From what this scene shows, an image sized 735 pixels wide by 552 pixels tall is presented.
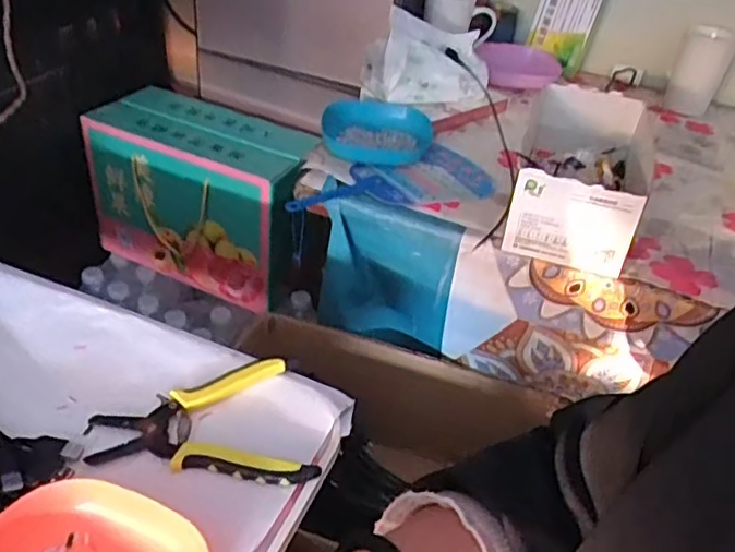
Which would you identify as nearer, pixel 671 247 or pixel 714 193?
pixel 671 247

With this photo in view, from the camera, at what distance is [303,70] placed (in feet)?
3.358

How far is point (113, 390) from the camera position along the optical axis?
52.2 cm

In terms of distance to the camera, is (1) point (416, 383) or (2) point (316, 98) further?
(2) point (316, 98)

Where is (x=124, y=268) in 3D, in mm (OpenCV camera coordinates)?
(-397, -12, 1098)

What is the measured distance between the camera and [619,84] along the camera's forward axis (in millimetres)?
1096

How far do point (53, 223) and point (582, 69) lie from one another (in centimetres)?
88.8

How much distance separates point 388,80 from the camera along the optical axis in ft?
2.872

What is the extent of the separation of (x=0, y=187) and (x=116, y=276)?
219mm

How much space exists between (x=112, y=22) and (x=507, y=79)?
58.9 cm

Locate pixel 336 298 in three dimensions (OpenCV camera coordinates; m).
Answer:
(-0.039, 0.028, 0.850)

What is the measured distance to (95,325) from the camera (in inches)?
22.69

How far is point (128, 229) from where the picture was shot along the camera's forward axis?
1046 mm

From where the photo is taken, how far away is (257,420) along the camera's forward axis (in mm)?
508

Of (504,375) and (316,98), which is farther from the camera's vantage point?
(316,98)

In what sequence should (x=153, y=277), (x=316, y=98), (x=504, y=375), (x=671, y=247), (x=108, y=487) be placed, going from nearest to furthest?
(x=108, y=487) < (x=671, y=247) < (x=504, y=375) < (x=316, y=98) < (x=153, y=277)

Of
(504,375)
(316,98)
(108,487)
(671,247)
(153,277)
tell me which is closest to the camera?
(108,487)

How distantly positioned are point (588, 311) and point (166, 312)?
0.627 meters

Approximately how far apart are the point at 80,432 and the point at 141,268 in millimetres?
636

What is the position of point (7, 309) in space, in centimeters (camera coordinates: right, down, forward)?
(-31.4, 2.9, 58.5)

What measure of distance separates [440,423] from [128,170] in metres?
0.586

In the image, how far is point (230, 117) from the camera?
1006 mm

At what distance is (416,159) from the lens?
2.665 feet
